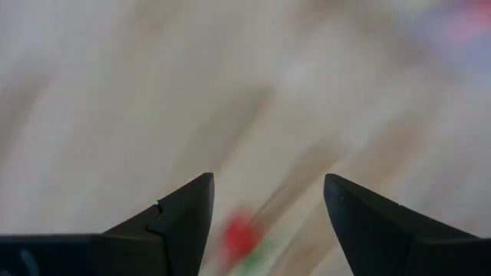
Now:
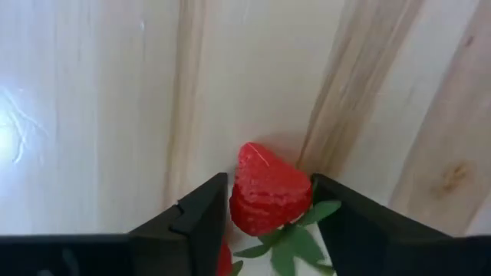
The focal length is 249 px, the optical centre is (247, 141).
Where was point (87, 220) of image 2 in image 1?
hidden
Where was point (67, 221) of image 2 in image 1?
hidden
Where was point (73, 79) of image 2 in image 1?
[147, 179]
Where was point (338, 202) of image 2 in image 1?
on the gripper
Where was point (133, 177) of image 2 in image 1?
hidden
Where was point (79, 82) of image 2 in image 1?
[150, 181]
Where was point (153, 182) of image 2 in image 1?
hidden
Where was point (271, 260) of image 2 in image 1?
out of view
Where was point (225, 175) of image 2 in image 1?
on the gripper
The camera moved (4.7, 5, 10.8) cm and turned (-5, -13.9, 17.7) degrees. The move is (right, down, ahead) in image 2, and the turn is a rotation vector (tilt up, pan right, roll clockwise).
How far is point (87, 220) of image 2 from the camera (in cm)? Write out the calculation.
Match in image 1: hidden, so can't triangulate
Depth ≈ 11.1 cm
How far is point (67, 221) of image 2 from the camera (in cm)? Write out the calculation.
Match in image 1: hidden, so can't triangulate
Depth ≈ 11.1 cm
